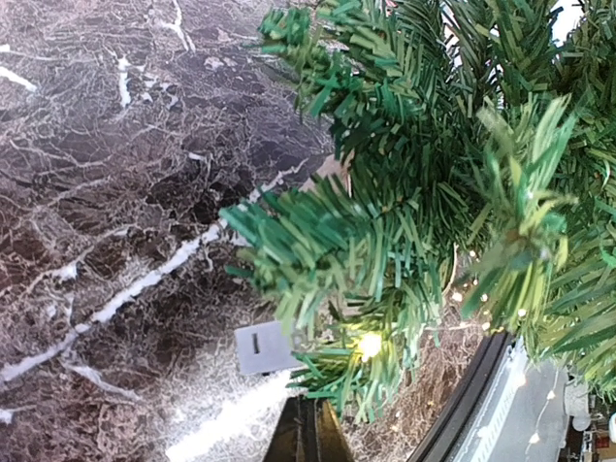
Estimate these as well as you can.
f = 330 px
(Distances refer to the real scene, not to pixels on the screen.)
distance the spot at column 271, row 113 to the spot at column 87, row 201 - 142 millimetres
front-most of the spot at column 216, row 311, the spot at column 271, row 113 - The spot at column 216, row 311
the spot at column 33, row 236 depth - 112 millimetres
